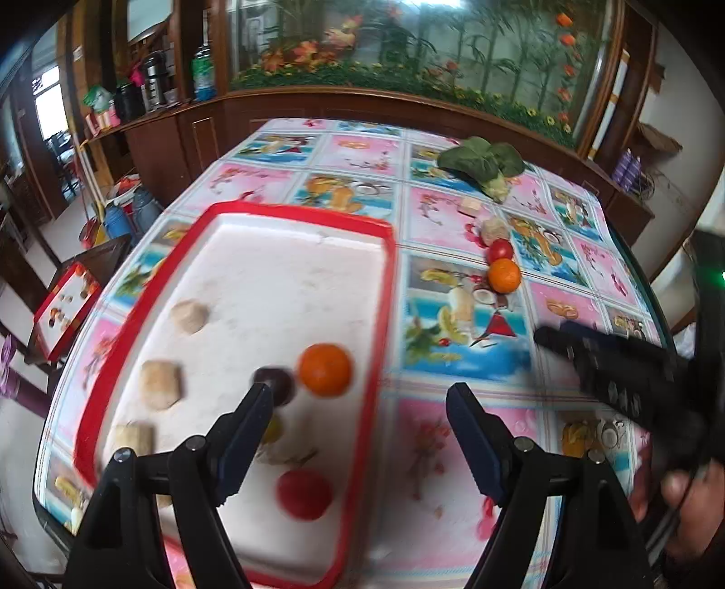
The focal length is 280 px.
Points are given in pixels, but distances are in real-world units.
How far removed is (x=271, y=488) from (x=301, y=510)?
0.032 metres

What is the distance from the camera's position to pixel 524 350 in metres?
0.218

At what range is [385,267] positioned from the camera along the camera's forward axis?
248 millimetres

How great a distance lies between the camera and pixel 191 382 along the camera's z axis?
174 mm

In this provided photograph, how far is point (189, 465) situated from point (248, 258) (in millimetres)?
220

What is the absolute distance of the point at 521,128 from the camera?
0.885m

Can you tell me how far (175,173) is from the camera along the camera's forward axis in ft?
3.563

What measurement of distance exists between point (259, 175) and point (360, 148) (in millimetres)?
180

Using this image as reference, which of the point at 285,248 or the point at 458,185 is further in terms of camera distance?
the point at 458,185

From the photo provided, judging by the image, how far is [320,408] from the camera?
176mm

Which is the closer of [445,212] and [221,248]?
[221,248]

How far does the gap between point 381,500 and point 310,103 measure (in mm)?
1312

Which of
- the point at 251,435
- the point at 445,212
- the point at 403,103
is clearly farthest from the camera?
the point at 403,103

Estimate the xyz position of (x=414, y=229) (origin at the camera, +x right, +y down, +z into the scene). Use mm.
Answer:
(62, -93, 298)

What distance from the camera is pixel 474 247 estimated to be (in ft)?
0.953

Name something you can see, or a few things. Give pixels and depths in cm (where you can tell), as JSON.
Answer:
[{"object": "yellowish fruit", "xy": [273, 428]}, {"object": "wooden cabinet", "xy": [363, 104], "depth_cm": 93.2}, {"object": "colourful patterned cloth", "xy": [453, 317], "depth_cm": 23.2}, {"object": "red tomato", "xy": [500, 249], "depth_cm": 25.6}, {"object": "red-rimmed white tray", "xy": [385, 272]}, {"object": "dark plum", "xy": [277, 383]}]

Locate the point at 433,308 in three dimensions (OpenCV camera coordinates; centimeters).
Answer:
(6.5, -0.3, 23.6)

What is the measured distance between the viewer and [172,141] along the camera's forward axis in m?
0.929
